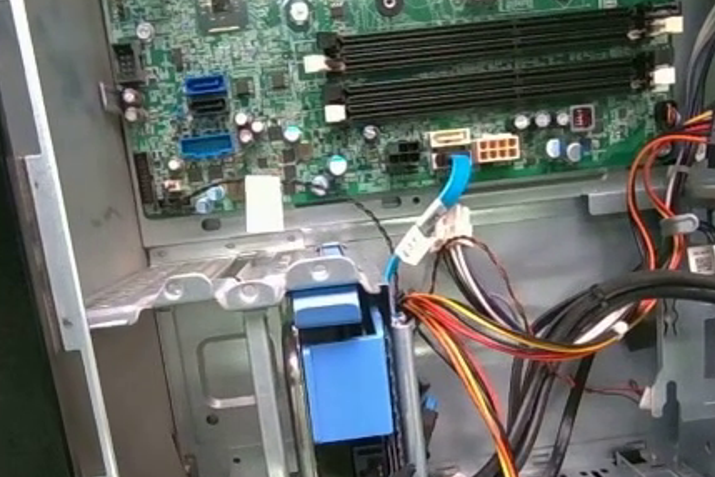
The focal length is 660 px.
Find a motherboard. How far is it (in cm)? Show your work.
Location: (327, 52)
Endpoints: (115, 64), (669, 64)
Apparent size = 669 − 115 = 554 px
Real size ≈ 23.9 cm
Depth = focal length × real size ÷ apparent size = 660 × 23.9 ÷ 554 = 28.5 cm
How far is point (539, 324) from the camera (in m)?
0.288
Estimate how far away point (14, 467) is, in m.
0.154
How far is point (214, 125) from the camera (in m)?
0.294
